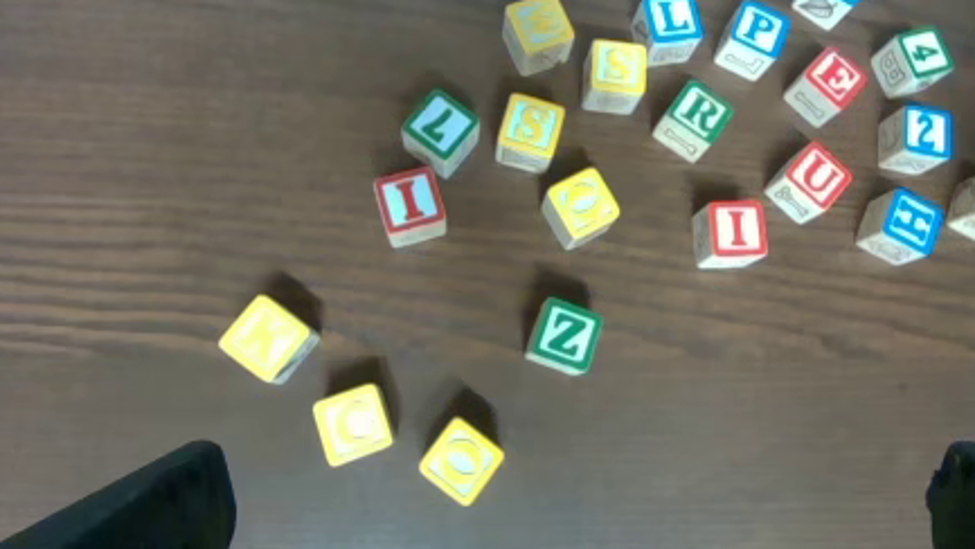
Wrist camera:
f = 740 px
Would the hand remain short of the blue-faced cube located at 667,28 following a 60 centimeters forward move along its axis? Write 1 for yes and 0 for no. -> 0
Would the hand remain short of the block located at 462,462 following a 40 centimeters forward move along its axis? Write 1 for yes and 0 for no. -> 0
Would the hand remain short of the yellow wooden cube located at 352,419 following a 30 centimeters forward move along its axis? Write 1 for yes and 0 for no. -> 0
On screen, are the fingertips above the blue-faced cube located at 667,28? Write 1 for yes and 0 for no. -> 0.
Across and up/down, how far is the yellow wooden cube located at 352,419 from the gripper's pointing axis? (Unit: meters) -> Go 0.102 meters to the left and 0.155 meters down.
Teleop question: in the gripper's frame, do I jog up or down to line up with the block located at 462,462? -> To aim directly at the block located at 462,462, the end effector must shift, in its own frame, down.
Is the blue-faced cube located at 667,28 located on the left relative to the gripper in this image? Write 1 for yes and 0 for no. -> 0
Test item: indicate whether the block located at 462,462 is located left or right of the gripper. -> Should be left.
